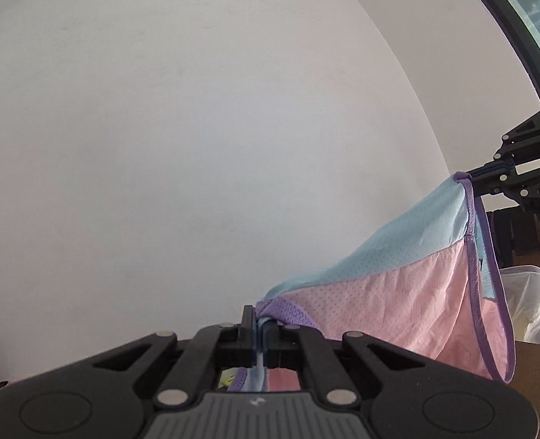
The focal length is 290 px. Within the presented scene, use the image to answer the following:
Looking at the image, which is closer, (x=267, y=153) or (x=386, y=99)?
(x=267, y=153)

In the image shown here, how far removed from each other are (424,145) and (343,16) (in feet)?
2.434

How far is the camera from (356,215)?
0.961 metres

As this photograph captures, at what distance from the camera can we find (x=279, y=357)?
0.320ft

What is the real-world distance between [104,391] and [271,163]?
865 mm

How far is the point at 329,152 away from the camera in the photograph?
3.150 ft

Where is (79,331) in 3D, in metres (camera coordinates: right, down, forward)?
(-0.537, 0.304, 0.634)

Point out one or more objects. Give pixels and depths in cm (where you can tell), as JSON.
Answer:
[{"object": "mesh garment", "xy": [405, 297]}, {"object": "white bag", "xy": [529, 302]}, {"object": "white wall", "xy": [180, 139], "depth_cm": 80.5}]

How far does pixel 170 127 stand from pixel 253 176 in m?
0.298

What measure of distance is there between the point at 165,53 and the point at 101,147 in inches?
15.58

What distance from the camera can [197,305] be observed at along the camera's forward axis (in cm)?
75.6

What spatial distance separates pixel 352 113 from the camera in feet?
3.367

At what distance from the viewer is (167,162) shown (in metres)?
0.784

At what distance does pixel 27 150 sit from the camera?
640 mm

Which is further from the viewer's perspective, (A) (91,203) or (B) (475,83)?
(B) (475,83)

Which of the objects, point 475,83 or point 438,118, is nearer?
point 475,83

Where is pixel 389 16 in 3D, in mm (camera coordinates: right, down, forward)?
(634, -1079, 1134)

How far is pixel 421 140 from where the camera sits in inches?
44.97
